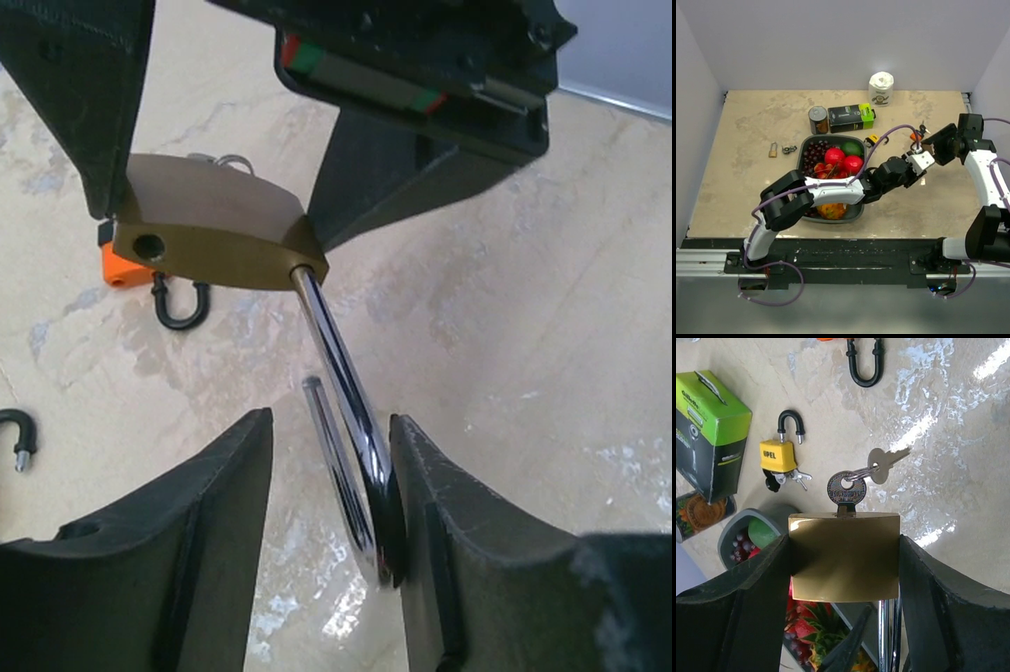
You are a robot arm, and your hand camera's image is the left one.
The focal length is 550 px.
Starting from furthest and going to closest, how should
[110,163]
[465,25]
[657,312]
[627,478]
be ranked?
[657,312]
[627,478]
[110,163]
[465,25]

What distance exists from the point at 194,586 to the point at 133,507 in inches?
0.68

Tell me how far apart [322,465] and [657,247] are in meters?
0.23

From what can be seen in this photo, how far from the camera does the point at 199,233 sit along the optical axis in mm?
138

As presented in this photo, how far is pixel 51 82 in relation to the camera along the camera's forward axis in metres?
0.10

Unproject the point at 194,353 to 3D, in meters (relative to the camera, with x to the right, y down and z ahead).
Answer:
(-0.083, 0.010, 0.327)

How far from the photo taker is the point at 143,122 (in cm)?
43.2

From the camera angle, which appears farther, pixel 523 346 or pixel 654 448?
pixel 523 346

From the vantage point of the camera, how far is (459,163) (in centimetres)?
11.7

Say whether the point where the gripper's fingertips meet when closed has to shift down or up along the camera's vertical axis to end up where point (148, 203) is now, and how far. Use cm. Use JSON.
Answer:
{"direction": "up", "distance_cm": 5.9}

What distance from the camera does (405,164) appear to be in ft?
0.41

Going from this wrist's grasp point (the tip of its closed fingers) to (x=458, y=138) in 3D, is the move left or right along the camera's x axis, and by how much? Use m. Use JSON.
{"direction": "right", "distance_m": 0.026}

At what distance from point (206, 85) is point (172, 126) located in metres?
0.05

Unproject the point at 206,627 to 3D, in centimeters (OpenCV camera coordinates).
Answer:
(-2.0, 4.4, 8.3)

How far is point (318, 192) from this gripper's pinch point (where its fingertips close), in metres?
0.07

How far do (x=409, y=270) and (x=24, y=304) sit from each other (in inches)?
10.01

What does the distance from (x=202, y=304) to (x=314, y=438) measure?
0.11 m

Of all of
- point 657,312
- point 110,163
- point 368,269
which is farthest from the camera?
point 368,269

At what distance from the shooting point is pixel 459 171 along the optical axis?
0.394ft

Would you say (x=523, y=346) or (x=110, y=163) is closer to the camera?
(x=110, y=163)

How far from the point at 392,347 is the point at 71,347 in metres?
0.20

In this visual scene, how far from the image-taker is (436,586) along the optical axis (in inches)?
2.71

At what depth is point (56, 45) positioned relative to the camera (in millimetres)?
88

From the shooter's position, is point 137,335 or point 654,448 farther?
point 137,335

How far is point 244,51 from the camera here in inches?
17.74

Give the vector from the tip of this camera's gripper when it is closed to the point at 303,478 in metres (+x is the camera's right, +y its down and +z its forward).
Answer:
(-0.015, 0.047, 0.132)

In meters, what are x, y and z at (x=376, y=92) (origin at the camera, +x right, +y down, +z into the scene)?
(0.007, -0.044, 0.098)
